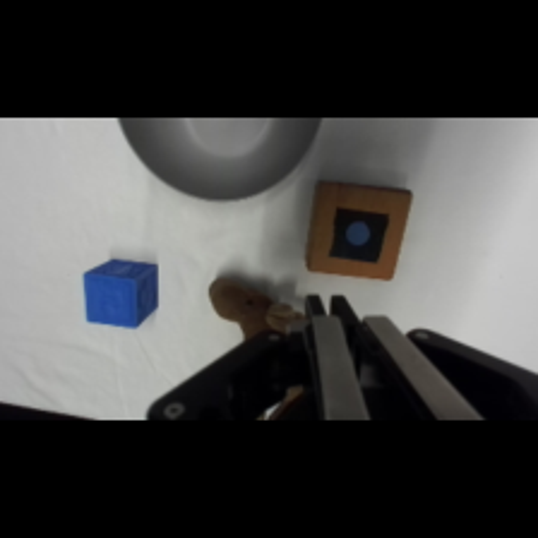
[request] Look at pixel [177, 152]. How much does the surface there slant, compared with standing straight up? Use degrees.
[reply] 35°.
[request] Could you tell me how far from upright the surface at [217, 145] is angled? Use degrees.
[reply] 88°.
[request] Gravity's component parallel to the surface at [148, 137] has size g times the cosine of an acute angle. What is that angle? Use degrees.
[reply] 25°.
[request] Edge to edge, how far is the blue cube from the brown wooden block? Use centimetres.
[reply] 17.5 centimeters.
